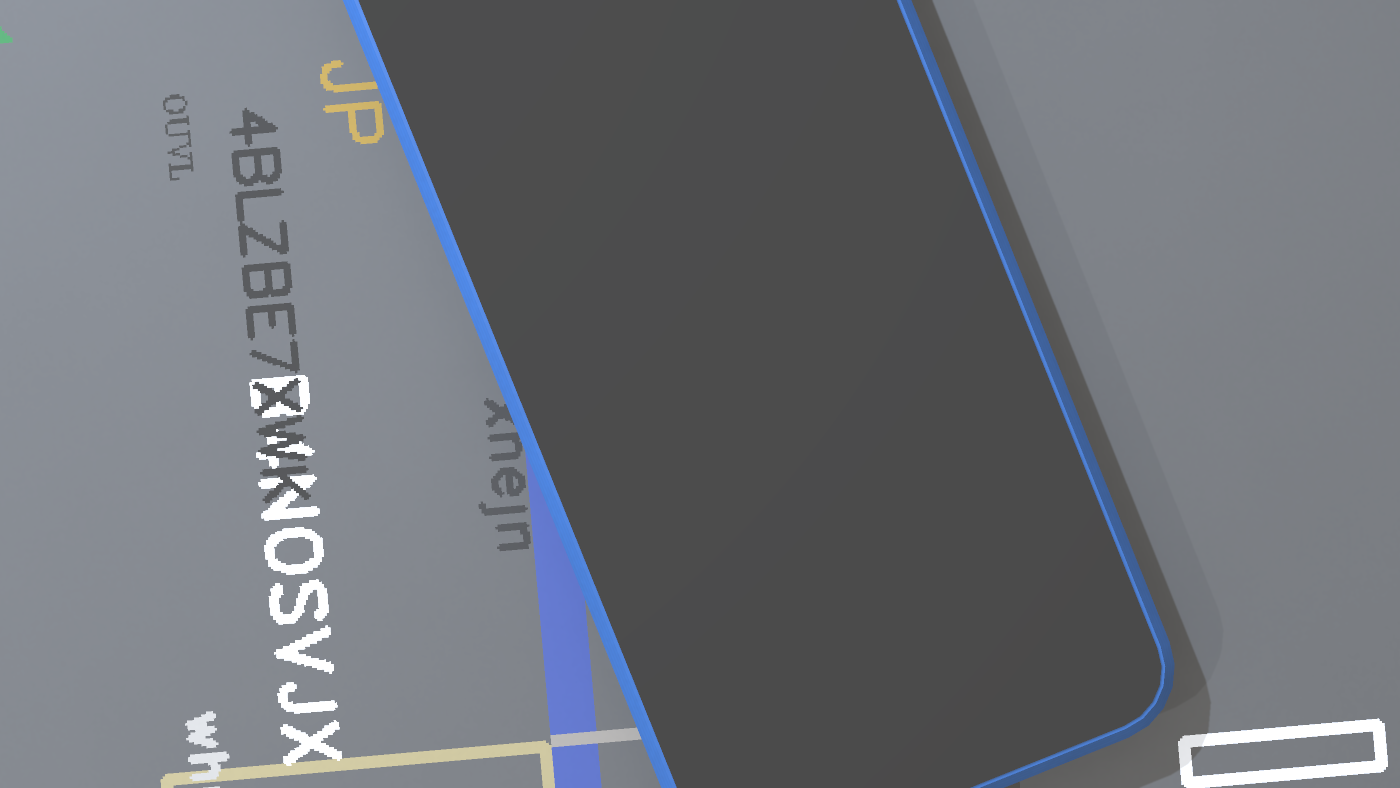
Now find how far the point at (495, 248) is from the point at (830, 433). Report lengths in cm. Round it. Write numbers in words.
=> Five centimetres.
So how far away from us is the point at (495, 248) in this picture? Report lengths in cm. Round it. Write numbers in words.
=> Thirty-one centimetres.
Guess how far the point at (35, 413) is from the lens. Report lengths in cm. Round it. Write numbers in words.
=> Thirty-two centimetres.
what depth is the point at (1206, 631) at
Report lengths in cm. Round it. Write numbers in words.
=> Thirty-two centimetres.
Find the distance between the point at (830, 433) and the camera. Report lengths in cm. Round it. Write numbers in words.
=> Thirty-one centimetres.
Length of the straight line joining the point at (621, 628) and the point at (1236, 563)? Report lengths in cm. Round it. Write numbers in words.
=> Eight centimetres.
